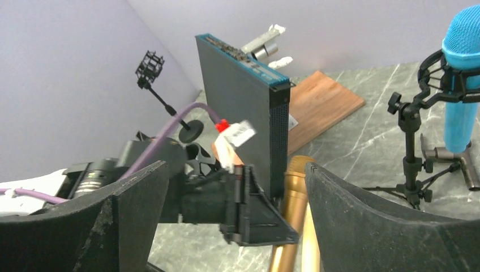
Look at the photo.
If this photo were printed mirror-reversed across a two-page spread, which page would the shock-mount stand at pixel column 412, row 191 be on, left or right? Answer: left
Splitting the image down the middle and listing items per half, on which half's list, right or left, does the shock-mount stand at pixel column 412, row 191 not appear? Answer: left
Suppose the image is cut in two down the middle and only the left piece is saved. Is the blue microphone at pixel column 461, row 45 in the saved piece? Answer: no
